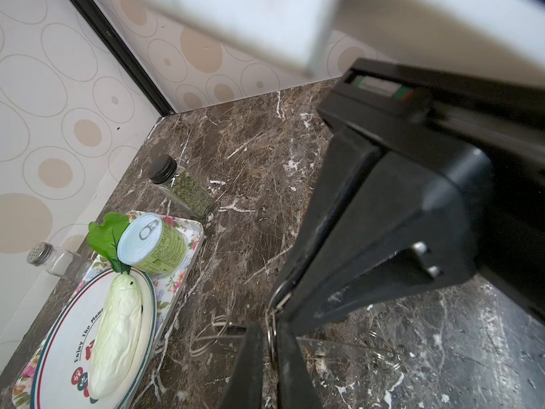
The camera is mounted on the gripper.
1. For pixel (15, 333) and pixel (345, 132), which is farther from the camera? Format: JSON
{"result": "pixel (15, 333)"}
2. What is the depth value of pixel (396, 338)? Give it in centimeters. Format: JSON
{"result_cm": 22.1}
3. Estimate how far pixel (273, 106) lies from pixel (13, 62) in the physical scene. Give it in centimeters. Format: JSON
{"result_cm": 48.9}
4. Of pixel (263, 202) and pixel (273, 106), which has the smaller depth? Format: JSON
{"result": "pixel (263, 202)"}
5. How far is pixel (13, 62) from me, looking through this camera? Give it in centimeters. Format: JSON
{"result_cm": 41.3}
6. Pixel (263, 202) from pixel (15, 333), distance? Give it in centimeters. Format: JSON
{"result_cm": 51.3}
7. If you measured straight from pixel (17, 20) to pixel (396, 338) with a ruler, what would you get? Give it in centimeters. Format: JSON
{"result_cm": 76.8}
8. what depth is pixel (17, 20) at
Give it in centimeters. Format: JSON
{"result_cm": 41.6}
